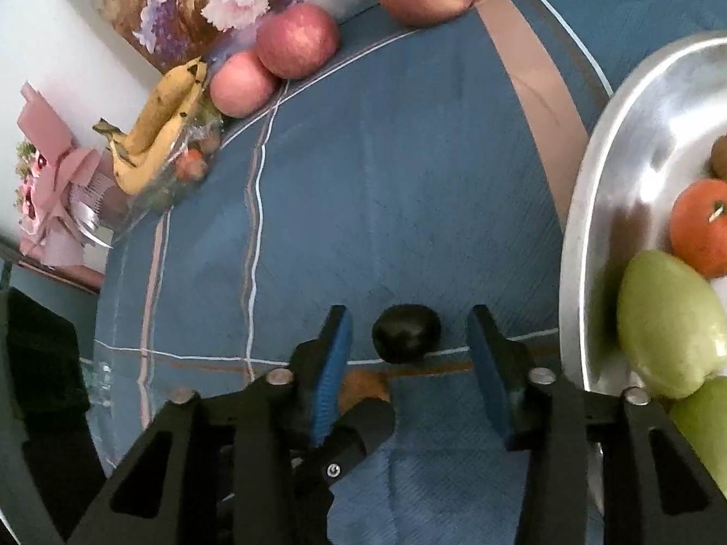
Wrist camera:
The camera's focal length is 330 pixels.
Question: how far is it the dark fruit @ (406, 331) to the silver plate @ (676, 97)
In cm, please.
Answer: 15.3 centimetres

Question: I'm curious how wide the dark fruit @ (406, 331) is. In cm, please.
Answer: 2.8 centimetres

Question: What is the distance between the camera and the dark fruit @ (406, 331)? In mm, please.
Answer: 126 millimetres

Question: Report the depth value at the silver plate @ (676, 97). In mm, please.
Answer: 99 millimetres

